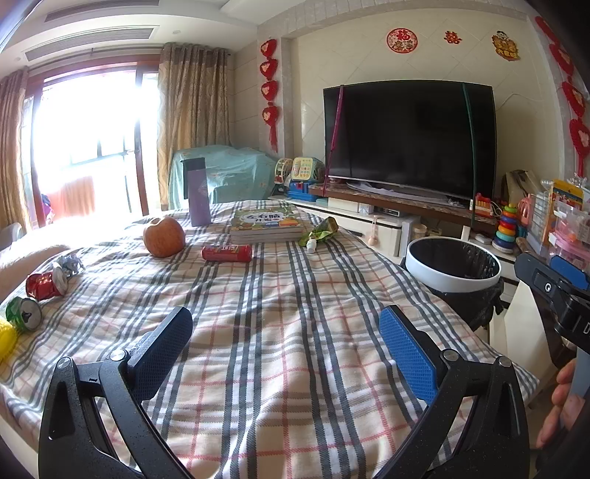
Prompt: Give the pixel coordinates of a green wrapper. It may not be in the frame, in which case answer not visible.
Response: (320, 233)

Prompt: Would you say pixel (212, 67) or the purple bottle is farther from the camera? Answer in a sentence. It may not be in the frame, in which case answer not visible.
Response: The more distant is pixel (212, 67).

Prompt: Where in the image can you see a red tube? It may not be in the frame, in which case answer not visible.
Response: (226, 253)

